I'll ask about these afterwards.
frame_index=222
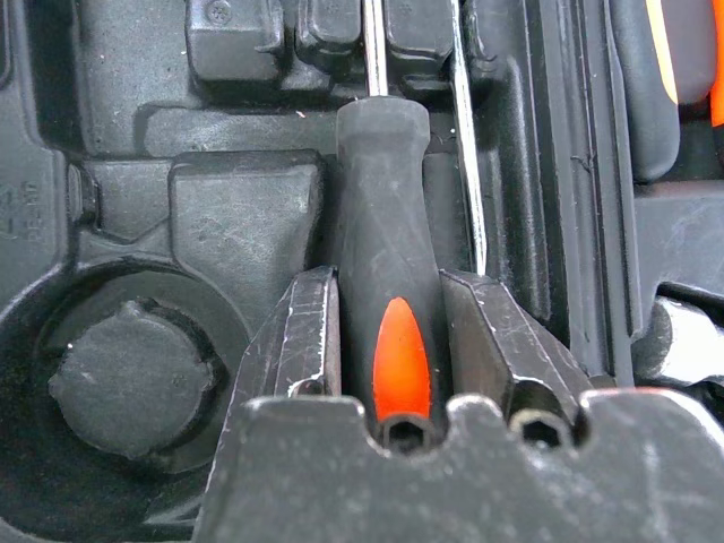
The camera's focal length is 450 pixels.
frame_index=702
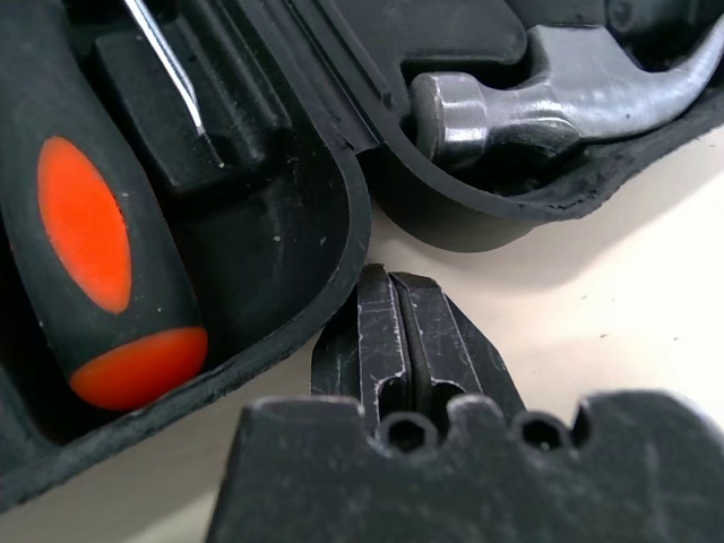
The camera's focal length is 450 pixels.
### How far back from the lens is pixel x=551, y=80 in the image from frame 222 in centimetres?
10.3

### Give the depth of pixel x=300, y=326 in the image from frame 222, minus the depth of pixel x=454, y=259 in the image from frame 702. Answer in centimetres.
-4.6

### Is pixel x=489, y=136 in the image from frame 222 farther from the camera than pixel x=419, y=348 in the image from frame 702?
yes

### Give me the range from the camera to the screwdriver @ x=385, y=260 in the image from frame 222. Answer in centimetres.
8.3

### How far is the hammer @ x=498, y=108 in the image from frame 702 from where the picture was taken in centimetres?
10.2

